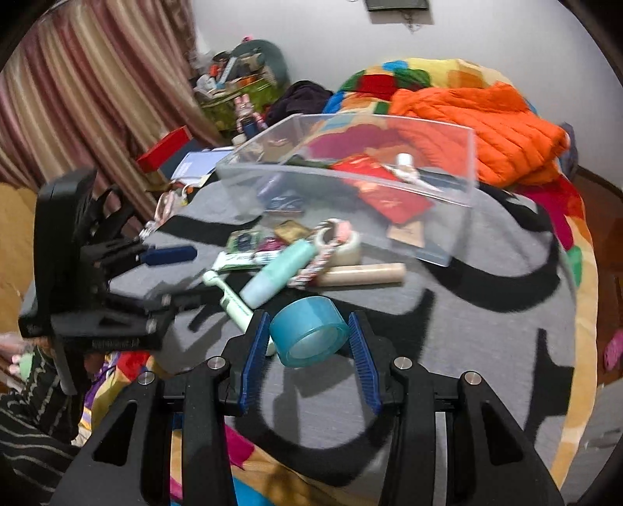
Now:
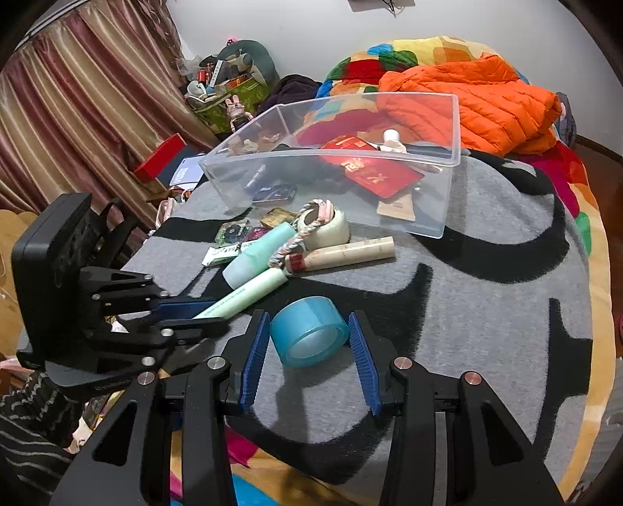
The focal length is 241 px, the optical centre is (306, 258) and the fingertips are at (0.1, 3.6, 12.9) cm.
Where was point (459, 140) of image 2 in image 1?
[475, 180]
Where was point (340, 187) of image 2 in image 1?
[352, 206]
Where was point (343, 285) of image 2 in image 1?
[352, 303]
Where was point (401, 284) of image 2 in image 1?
[406, 306]
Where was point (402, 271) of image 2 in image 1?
[408, 295]
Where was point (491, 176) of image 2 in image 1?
[496, 210]
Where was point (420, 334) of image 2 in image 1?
[421, 353]
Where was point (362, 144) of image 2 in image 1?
[376, 165]
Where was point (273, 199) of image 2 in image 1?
[286, 210]
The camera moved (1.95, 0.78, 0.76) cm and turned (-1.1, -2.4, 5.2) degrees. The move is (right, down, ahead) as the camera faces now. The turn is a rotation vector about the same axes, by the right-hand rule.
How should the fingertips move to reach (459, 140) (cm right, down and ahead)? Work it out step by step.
Same point in image 1: (475, 180)
Lens distortion: too large to triangulate
Depth: about 12.1 cm
Right of the camera: about 10.1 cm
Down from the camera: about -7.8 cm
Offset = (right, down, depth) - fingertips = (10.1, -7.8, 12.1) - (0.1, 3.6, 12.9) = (10.0, -11.4, -0.8) cm
Between the fingers? no
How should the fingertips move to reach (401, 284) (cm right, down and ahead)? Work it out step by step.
Same point in image 1: (406, 306)
Lens distortion: too large to triangulate
Depth: about 15.6 cm
Right of the camera: about 6.5 cm
Down from the camera: about 1.8 cm
Offset = (right, down, depth) - fingertips = (6.5, 1.8, 15.6) - (0.1, 3.6, 12.9) = (6.4, -1.8, 2.7) cm
Between the fingers? no
